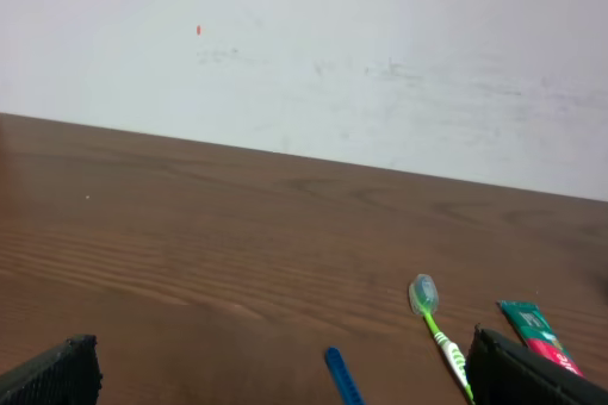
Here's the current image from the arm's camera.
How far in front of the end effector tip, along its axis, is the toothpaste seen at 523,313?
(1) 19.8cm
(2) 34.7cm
1
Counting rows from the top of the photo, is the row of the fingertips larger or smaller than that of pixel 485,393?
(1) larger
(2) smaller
2
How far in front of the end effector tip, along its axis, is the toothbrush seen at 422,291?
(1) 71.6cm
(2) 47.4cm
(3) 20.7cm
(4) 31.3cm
3
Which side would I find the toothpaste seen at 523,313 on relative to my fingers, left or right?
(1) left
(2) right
2
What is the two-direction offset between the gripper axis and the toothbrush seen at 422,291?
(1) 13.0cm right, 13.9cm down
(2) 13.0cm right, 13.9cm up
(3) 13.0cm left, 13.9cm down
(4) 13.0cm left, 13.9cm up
1
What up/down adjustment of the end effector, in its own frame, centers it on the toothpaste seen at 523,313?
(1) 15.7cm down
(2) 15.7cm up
1
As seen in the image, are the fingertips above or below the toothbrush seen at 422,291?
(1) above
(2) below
2
